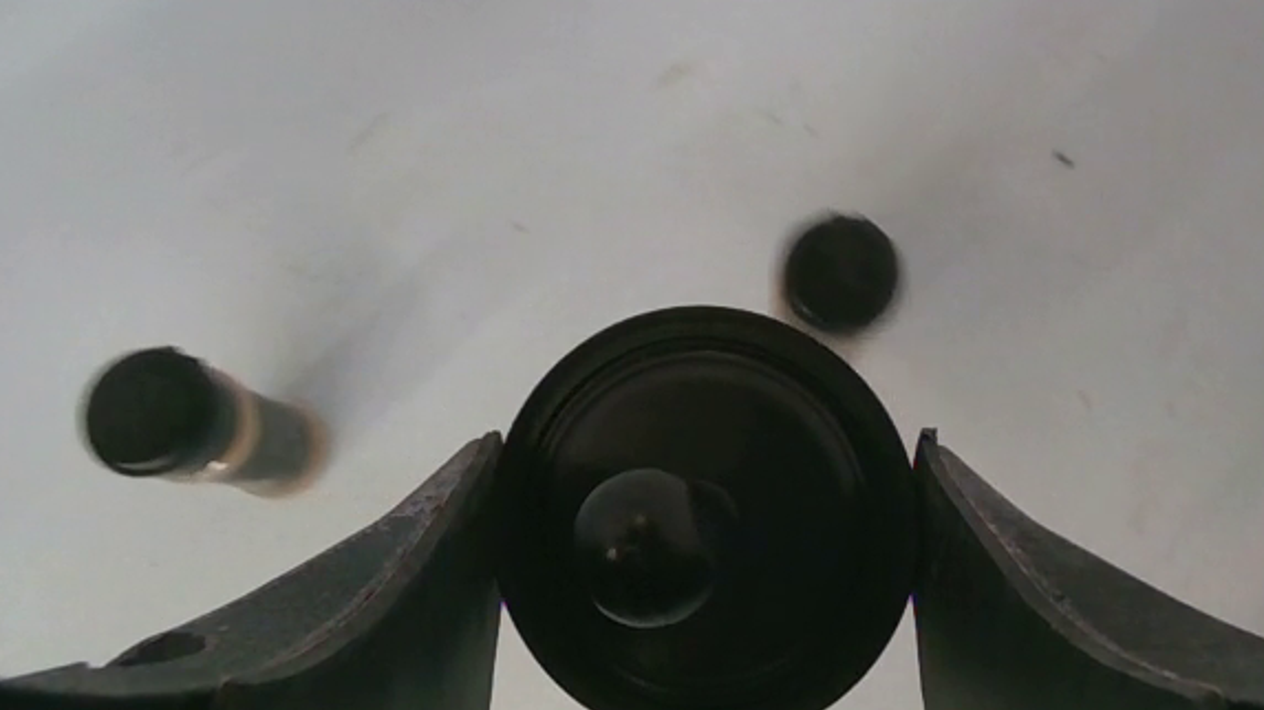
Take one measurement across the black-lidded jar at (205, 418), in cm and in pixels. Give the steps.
Real span ≈ 3.7 cm
Endpoints: (196, 481), (213, 370)
Span in pixels = √((213 - 196)² + (481 - 370)²) = 112 px
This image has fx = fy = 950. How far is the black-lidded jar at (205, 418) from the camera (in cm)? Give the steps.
Depth = focal length × real span / span in pixels = 950 × 3.7 / 112 = 31.4 cm
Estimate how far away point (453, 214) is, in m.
0.420
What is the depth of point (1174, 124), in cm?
43.9
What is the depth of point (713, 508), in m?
0.117
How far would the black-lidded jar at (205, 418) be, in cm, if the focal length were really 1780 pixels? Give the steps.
Depth = focal length × real span / span in pixels = 1780 × 3.7 / 112 = 58.8 cm
